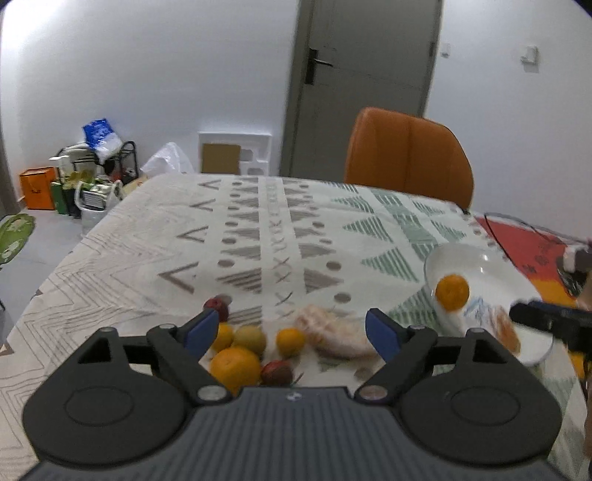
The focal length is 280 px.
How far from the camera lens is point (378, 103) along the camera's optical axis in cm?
150.2

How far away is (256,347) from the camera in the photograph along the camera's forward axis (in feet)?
0.698

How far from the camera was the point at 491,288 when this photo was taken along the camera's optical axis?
12.46 inches

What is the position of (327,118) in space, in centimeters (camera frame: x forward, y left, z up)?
(156.2, -20.8, 79.4)

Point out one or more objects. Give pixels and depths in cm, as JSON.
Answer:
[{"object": "table", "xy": [147, 236], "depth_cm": 33.7}, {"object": "yellow-green fruit", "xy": [251, 339], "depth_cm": 21.4}]

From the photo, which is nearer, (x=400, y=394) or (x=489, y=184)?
(x=400, y=394)

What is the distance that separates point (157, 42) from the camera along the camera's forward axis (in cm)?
118.9

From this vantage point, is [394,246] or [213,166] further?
[213,166]

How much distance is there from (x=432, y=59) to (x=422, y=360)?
6.352 feet

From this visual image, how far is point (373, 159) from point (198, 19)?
4.673ft

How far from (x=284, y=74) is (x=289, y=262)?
1.500 metres

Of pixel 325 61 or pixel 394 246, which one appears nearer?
pixel 394 246

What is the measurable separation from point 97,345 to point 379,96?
71.38 inches

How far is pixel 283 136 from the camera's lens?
161.9 centimetres

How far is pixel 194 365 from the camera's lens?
0.236 ft

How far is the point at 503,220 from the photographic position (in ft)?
1.887

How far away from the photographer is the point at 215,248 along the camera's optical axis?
1.076ft

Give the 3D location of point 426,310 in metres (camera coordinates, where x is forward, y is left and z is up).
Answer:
(0.284, -0.152, -0.073)
